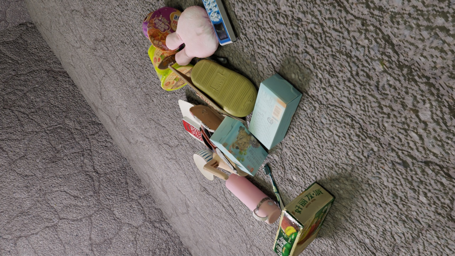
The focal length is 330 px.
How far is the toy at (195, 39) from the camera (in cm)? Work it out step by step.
Opposite edges: (186, 8), (205, 57)
Real size across the view ~ 12.9 cm
Size in pixels = sqrt((205 - 186)**2 + (57 - 8)**2) = 53 px
Distance = focal length * real size / size in pixels = 330 * 12.9 / 53 = 80.3 cm
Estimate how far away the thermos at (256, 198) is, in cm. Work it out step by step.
Opposite edges: (227, 178), (277, 219)
Real size across the view ~ 19.7 cm
Size in pixels = sqrt((277 - 227)**2 + (219 - 178)**2) = 65 px
Distance = focal length * real size / size in pixels = 330 * 19.7 / 65 = 100.0 cm
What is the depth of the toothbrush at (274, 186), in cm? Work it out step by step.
Opposite edges: (265, 164), (282, 210)
Real size across the view ~ 14.1 cm
Size in pixels = sqrt((282 - 265)**2 + (210 - 164)**2) = 49 px
Distance = focal length * real size / size in pixels = 330 * 14.1 / 49 = 95.0 cm
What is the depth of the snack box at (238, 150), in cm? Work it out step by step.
Opposite edges: (219, 124), (261, 165)
Real size across the view ~ 14.8 cm
Size in pixels = sqrt((261 - 219)**2 + (165 - 124)**2) = 59 px
Distance = focal length * real size / size in pixels = 330 * 14.8 / 59 = 82.8 cm
